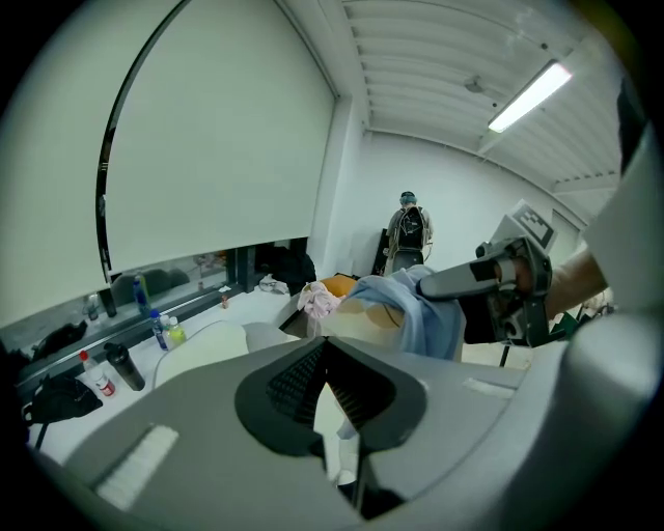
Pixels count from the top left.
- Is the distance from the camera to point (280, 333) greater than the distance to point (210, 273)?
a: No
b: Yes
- a
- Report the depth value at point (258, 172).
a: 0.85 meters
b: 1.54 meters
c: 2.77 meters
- a
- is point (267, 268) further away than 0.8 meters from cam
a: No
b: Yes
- b
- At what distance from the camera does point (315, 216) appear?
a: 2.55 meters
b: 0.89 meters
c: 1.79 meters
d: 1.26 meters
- c
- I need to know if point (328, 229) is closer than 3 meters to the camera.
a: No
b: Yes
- b
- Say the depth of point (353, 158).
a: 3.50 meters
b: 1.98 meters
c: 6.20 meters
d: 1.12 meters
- b
